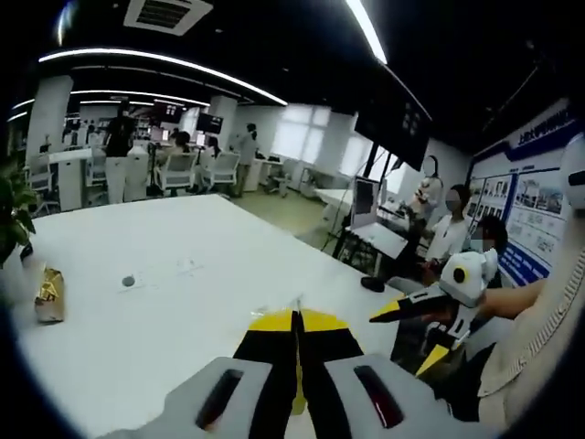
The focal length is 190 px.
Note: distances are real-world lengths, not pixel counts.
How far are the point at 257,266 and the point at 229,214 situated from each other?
0.433 metres

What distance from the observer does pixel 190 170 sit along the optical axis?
236.2 centimetres

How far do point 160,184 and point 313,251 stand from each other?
244.8 cm

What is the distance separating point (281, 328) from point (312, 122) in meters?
5.629

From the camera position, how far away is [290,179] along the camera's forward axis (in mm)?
5166

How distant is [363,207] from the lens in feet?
2.975

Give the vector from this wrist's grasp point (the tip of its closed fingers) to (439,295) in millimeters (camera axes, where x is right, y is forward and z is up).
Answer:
(214, 87, -62)

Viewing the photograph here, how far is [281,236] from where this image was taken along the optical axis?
33.98 inches

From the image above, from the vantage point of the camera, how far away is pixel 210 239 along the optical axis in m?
0.673

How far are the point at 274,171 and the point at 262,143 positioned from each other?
4.870 feet

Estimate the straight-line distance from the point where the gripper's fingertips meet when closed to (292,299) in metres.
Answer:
0.416

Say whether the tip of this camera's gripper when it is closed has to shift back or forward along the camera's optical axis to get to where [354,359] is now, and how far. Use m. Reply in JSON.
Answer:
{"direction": "back", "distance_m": 0.074}

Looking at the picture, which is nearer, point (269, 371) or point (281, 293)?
point (269, 371)

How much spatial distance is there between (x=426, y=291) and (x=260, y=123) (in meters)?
6.493

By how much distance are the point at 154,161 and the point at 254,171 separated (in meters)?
2.293

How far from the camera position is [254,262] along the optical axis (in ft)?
2.052

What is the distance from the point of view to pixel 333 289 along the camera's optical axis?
0.589 m

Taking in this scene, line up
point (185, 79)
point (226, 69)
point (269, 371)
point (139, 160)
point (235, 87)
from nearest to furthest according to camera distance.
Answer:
point (269, 371) < point (139, 160) < point (226, 69) < point (185, 79) < point (235, 87)

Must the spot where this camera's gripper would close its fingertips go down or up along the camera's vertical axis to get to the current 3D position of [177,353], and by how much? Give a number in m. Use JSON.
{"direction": "down", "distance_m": 0.201}

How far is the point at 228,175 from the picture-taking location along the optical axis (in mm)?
3090

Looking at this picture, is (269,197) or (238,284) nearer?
(238,284)

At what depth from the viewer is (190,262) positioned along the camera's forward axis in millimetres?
516

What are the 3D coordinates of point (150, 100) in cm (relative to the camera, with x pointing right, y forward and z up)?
(-419.2, 354.2, 343.4)

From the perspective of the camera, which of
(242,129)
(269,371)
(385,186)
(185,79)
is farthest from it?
(242,129)

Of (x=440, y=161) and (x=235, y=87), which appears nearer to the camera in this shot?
(x=440, y=161)

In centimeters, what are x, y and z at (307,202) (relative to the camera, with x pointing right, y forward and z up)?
(28.5, 485.5, 43.1)

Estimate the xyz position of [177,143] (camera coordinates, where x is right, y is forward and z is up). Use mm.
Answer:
(-1578, 2083, 1019)
